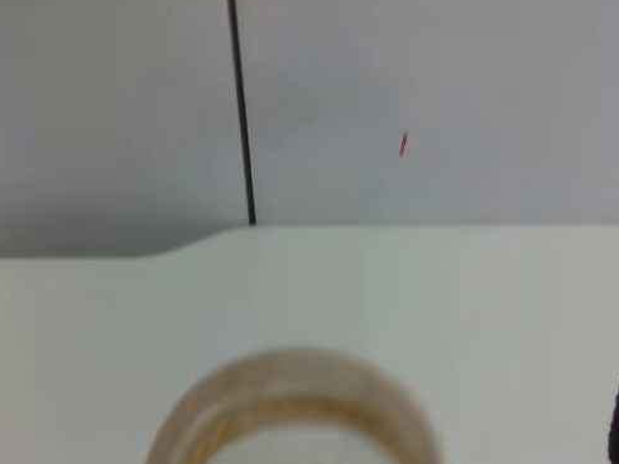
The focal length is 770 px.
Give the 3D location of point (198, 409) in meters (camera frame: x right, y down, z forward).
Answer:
(-0.043, 0.069, 0.298)

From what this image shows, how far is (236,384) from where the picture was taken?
1.013 feet

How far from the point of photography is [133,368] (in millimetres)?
314

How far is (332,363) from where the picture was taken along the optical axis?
320 millimetres

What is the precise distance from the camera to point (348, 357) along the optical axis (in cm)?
32.4

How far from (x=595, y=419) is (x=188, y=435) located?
0.502ft

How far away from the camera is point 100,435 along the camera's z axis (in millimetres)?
285

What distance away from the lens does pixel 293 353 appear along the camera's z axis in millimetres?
324

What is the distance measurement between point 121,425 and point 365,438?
92mm

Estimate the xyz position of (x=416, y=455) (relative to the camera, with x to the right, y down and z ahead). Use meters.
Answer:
(0.039, 0.081, 0.283)

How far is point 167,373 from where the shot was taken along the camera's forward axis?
0.312 meters

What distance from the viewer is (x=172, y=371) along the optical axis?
31.4 cm

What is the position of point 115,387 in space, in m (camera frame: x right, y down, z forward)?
(-0.077, 0.062, 0.305)

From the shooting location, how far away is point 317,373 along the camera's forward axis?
315 mm

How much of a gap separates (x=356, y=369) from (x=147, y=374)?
8.6 cm
